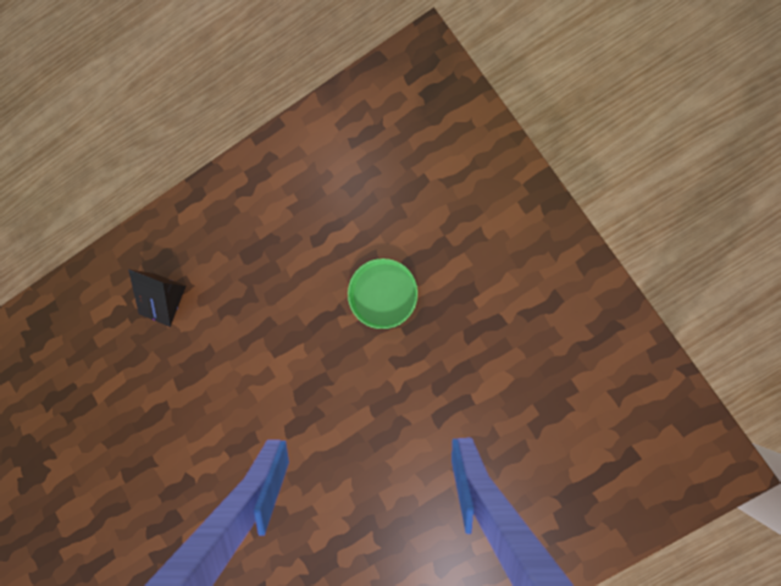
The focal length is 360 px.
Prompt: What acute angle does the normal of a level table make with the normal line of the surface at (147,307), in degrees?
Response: about 36 degrees

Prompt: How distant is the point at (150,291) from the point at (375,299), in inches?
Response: about 9 inches

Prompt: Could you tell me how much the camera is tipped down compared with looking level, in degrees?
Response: about 82 degrees

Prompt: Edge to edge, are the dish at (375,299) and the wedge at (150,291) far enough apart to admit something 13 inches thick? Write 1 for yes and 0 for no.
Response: 0

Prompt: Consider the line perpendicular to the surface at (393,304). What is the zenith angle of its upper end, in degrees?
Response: about 0 degrees

